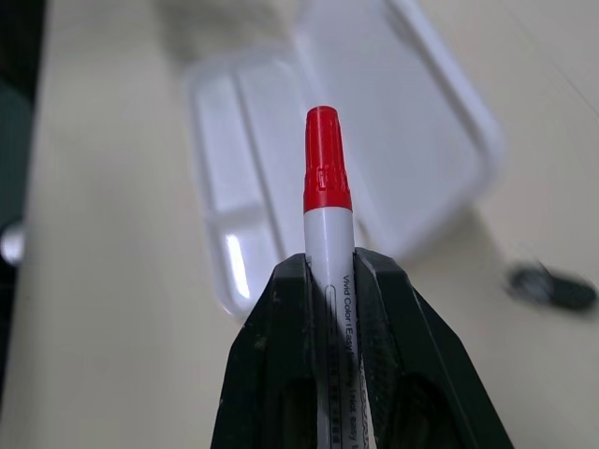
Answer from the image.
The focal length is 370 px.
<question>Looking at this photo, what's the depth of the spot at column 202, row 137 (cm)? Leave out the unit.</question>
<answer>27.3</answer>
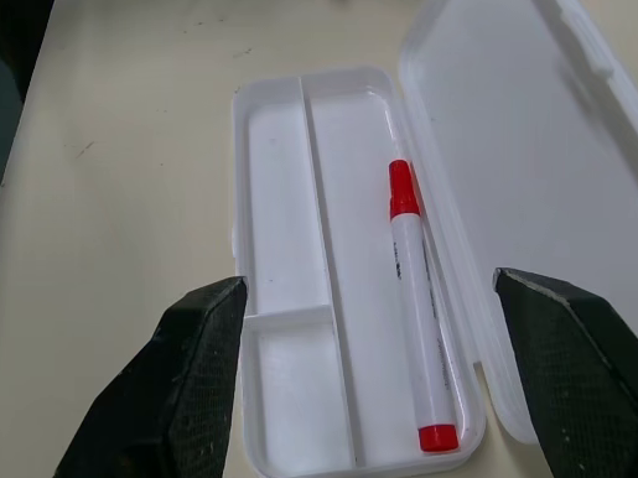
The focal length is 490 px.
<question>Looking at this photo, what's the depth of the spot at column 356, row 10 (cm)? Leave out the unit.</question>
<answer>32.1</answer>
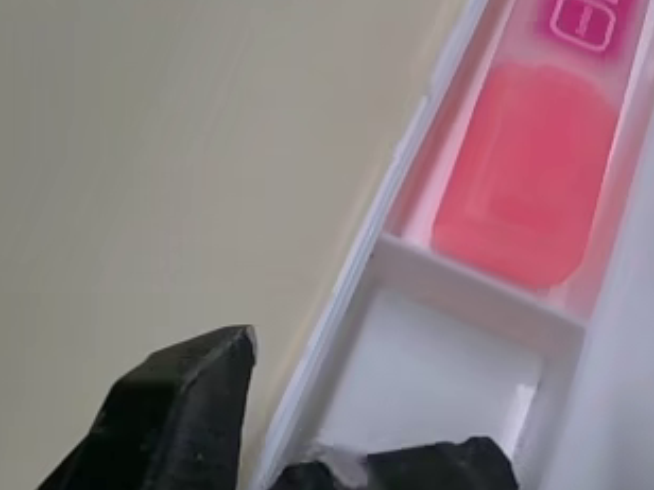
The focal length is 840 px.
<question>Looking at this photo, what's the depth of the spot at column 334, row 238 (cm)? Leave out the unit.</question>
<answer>15.3</answer>
